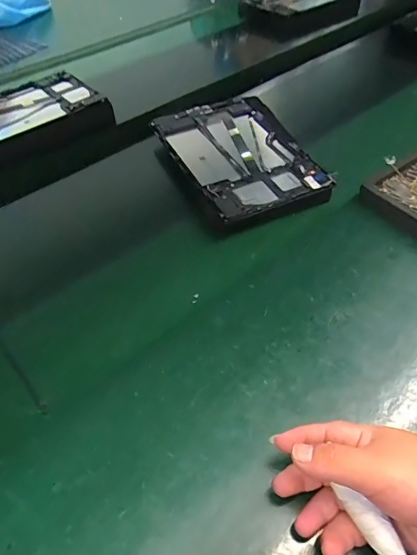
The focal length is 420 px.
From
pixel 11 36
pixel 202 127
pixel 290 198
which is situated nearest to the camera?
pixel 290 198

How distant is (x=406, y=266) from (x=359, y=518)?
259 mm

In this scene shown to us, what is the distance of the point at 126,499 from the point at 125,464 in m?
0.024

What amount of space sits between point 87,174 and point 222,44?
77.5 centimetres

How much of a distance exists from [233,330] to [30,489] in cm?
20.0

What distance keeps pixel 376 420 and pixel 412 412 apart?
0.097ft

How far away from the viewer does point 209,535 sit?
0.916ft

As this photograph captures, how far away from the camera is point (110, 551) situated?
0.277 metres

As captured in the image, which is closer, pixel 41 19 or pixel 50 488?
pixel 50 488

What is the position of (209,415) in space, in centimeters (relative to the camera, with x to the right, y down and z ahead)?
(0.1, 10.9, 33.2)

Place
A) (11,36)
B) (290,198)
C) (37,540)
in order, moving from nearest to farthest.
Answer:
(37,540), (290,198), (11,36)

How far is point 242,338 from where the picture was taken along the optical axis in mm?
376

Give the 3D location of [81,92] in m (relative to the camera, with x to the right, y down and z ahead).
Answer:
(-0.203, -0.296, 0.672)

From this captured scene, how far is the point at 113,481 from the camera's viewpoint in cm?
30.3

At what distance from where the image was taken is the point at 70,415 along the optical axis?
1.119 ft

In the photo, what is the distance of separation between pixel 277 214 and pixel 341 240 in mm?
75

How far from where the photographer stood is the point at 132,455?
1.033ft

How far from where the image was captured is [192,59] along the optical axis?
4.452 ft

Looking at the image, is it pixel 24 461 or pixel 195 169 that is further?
pixel 195 169

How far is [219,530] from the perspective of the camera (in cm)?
28.2

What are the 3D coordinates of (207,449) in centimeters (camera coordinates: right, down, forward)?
(-0.1, 12.9, 31.5)

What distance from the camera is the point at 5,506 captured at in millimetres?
296

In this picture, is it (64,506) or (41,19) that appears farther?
(41,19)
